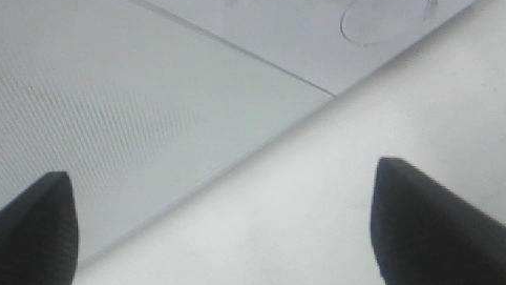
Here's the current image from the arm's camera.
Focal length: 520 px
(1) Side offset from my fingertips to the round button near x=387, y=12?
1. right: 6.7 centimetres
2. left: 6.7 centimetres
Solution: 1
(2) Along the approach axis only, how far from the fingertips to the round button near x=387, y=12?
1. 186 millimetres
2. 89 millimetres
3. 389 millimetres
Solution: 2
